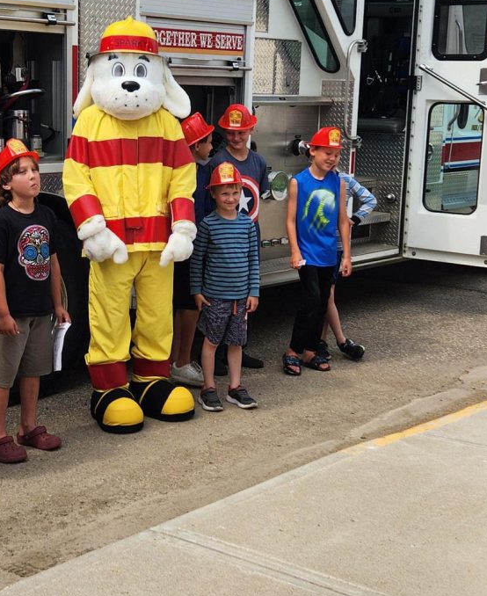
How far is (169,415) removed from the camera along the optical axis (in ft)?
17.4

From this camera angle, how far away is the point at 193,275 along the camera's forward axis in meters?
5.55

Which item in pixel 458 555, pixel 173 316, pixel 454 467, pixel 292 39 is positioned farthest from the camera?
pixel 292 39

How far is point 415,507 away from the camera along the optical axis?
420cm

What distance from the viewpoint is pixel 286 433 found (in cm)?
521

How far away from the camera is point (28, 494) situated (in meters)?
4.37

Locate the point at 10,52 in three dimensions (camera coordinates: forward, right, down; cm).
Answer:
(542, -118, -124)

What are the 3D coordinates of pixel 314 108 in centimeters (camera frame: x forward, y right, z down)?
(731, 48, -128)

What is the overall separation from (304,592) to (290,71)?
449 cm

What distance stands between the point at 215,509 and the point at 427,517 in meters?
0.79

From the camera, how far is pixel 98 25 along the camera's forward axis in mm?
5399

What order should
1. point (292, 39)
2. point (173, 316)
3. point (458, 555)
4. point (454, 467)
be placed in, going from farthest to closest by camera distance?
1. point (292, 39)
2. point (173, 316)
3. point (454, 467)
4. point (458, 555)

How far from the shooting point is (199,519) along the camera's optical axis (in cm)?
398

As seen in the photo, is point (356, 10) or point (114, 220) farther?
point (356, 10)

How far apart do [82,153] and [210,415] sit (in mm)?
1458

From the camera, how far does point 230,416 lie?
5.48 m

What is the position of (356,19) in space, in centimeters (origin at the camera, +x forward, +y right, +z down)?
(728, 76, -187)

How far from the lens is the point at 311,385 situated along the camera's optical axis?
609 centimetres

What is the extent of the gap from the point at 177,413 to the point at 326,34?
314 centimetres

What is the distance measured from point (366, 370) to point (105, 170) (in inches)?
85.6

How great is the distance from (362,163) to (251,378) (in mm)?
2645

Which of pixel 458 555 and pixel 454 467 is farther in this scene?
pixel 454 467

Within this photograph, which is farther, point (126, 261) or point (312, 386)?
point (312, 386)
